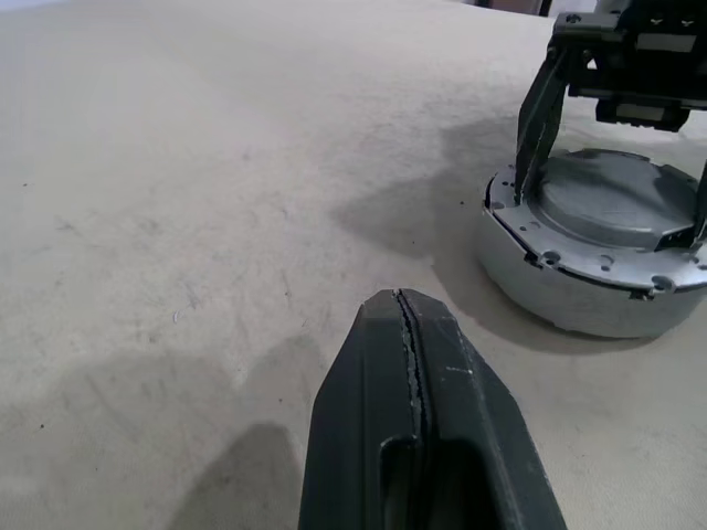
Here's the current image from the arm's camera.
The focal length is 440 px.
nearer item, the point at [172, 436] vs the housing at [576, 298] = the point at [172, 436]
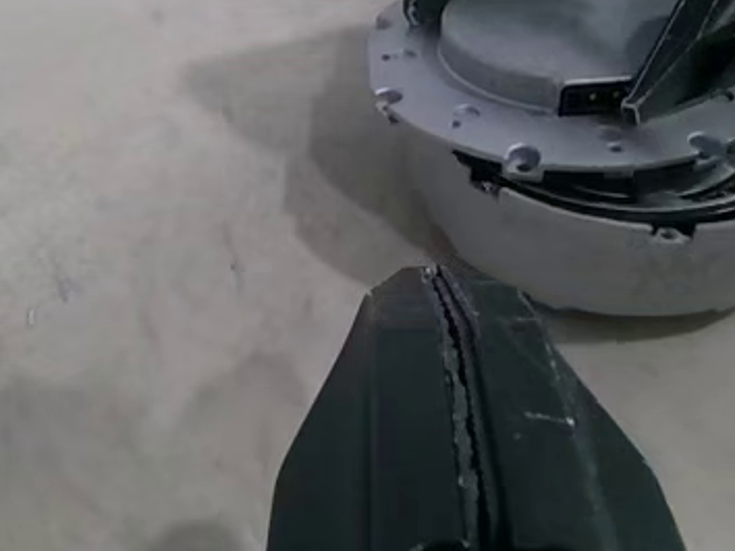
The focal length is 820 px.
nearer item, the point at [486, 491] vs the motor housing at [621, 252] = the point at [486, 491]
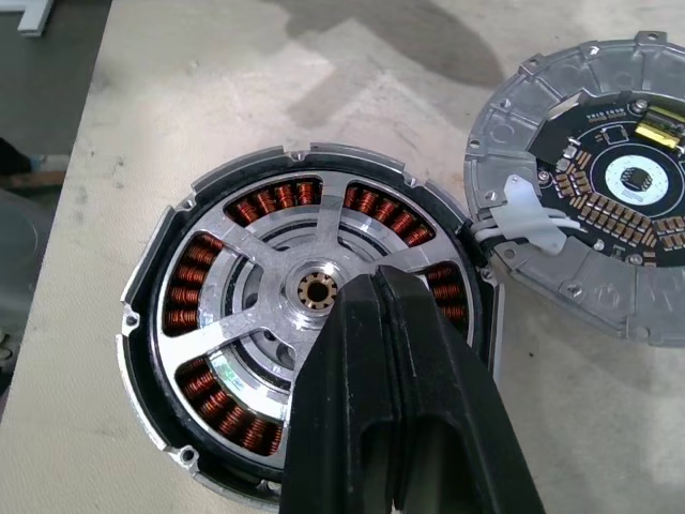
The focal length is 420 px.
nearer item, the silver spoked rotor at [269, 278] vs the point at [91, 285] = the silver spoked rotor at [269, 278]
